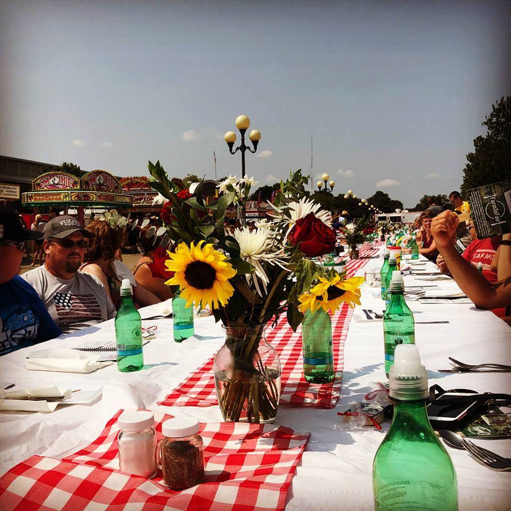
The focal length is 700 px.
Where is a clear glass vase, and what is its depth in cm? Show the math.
Pixel: (247, 376)
Edge pixels: (243, 327), (250, 422)
Span in pixels = sqrt((250 - 243)^2 + (422 - 327)^2) = 95 px
Physical span ≈ 22.0 cm
Distance from the camera = focal length * physical span / span in pixels = 700 * 22.0 / 95 = 162.1 cm
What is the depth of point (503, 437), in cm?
147.1
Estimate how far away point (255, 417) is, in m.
1.602
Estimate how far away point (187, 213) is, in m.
1.592
